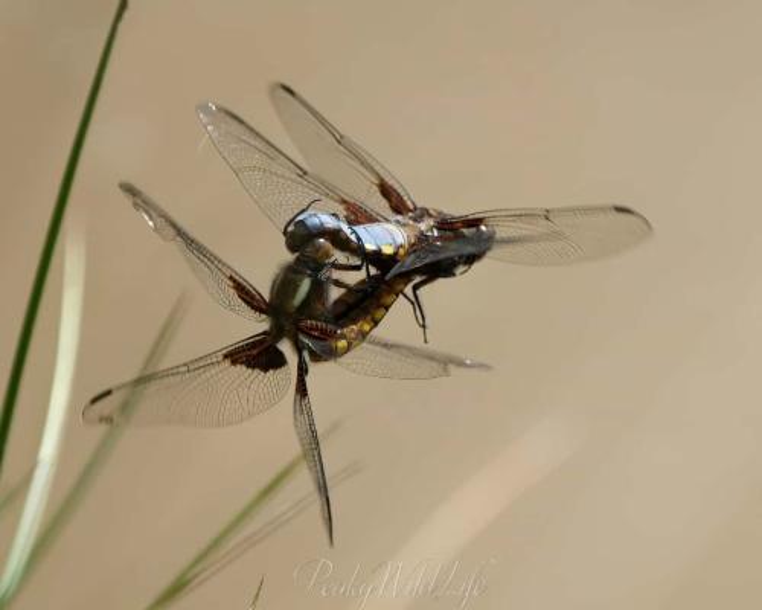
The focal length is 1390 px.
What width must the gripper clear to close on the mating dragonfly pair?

Probably around 0.089 meters.

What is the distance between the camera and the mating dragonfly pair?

I'd say 0.199 meters.

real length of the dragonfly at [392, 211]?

0.071 meters, roughly.

